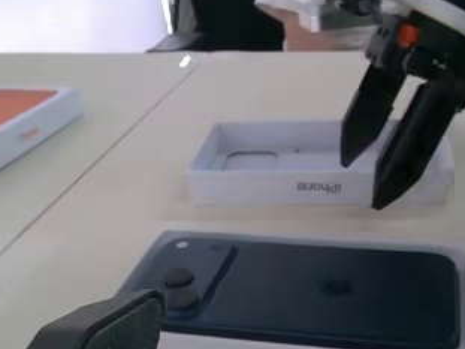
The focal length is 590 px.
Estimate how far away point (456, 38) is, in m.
0.302
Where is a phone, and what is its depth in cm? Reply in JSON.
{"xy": [305, 294], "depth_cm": 28.6}
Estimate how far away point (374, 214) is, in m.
0.381
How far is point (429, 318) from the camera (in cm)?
26.5
